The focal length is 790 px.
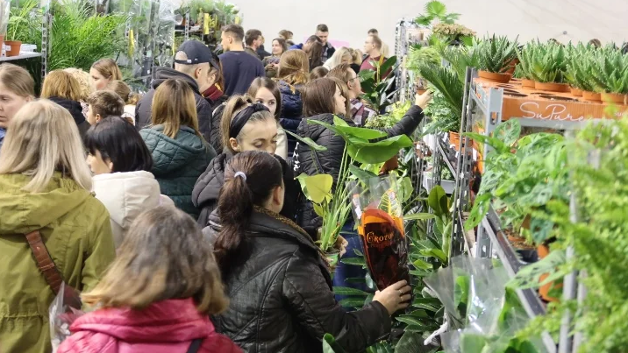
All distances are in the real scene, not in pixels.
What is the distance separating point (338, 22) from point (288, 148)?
12.0 m

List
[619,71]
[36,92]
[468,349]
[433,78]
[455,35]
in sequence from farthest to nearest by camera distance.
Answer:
1. [36,92]
2. [455,35]
3. [433,78]
4. [619,71]
5. [468,349]

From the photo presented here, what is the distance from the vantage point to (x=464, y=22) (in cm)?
1565

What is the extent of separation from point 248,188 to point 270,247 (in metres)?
0.19

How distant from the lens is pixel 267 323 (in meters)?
2.24

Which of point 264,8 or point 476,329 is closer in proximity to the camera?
point 476,329

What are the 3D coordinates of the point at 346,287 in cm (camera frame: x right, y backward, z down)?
(14, -344, 49)

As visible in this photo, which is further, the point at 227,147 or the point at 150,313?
the point at 227,147

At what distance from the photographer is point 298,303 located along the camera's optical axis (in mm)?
2221

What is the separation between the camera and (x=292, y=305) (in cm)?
223

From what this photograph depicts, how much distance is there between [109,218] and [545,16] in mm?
13838

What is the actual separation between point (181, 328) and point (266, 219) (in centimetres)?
66

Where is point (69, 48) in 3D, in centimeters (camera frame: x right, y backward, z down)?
(-202, -651, -106)

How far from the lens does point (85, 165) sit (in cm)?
252

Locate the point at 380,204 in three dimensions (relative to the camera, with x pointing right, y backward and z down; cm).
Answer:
(23, -276, 10)

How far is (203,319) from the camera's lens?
1.77 metres

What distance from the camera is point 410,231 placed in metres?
4.29

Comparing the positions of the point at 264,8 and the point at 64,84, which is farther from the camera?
the point at 264,8

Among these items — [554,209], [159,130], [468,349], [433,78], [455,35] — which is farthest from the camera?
[455,35]

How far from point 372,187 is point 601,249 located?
1.84m

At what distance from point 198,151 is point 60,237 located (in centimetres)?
141

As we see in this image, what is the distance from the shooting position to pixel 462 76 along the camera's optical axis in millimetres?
3009

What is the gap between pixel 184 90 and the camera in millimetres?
3906
